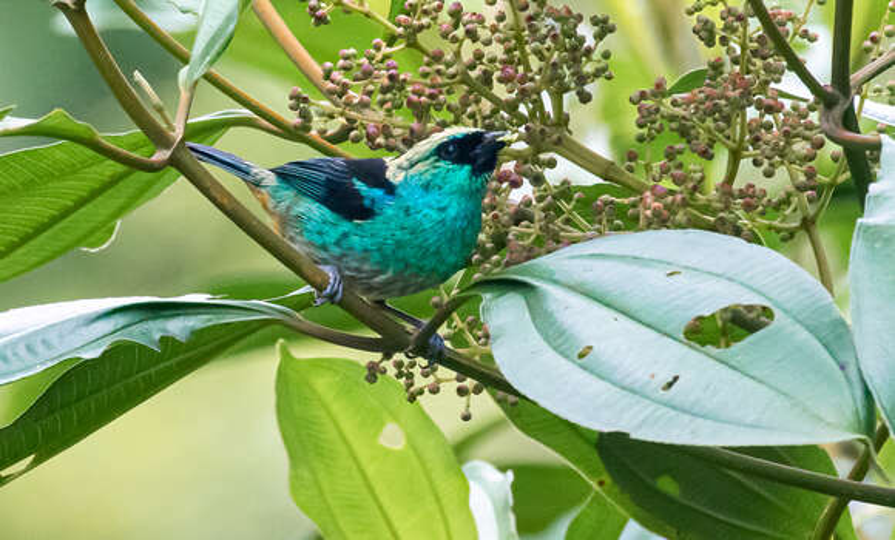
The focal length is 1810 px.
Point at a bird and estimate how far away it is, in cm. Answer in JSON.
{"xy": [378, 210], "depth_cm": 79.2}
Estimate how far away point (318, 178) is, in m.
0.803
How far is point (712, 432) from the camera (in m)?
0.522
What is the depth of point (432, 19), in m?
0.678
